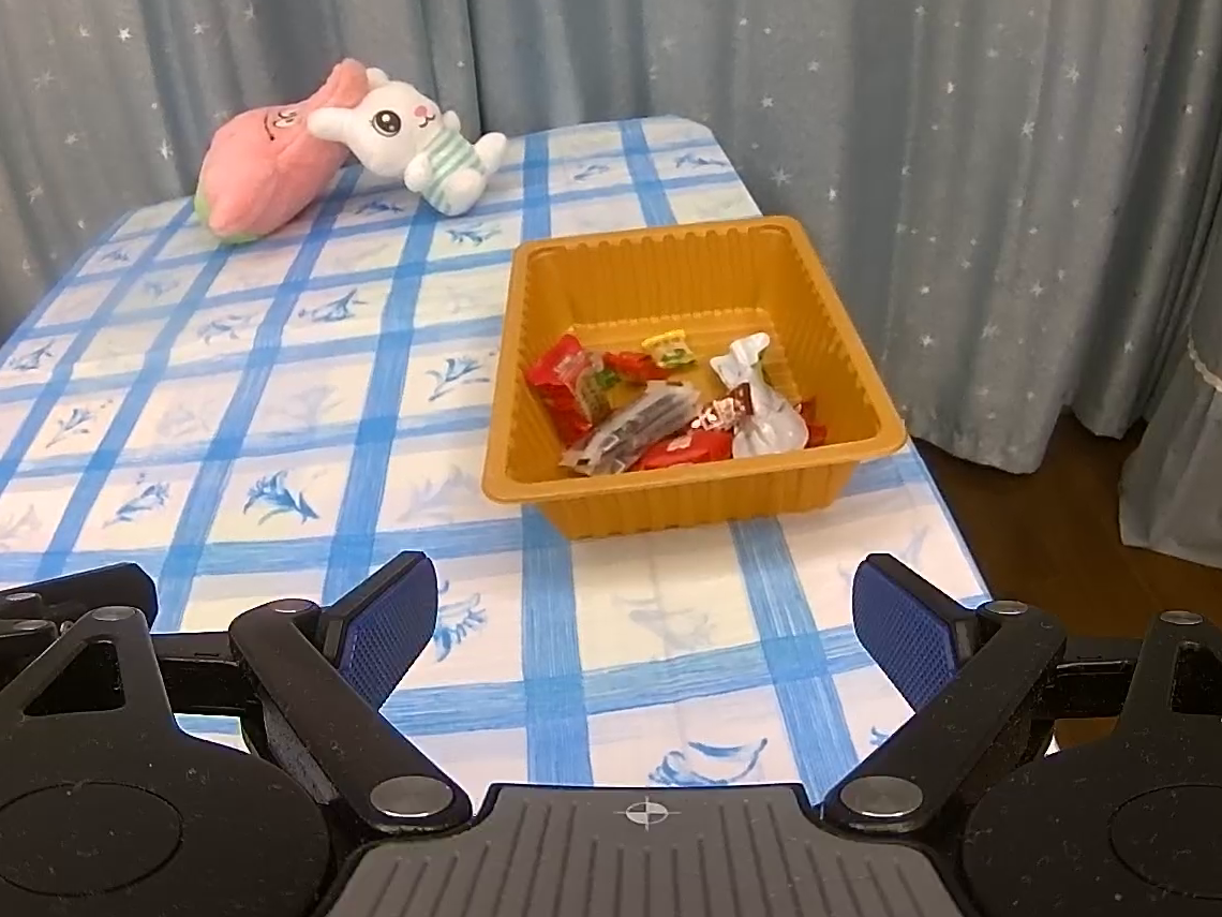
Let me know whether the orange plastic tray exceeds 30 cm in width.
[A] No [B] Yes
[A]

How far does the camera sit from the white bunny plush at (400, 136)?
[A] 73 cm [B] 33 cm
[A]

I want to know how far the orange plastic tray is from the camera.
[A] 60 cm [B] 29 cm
[A]

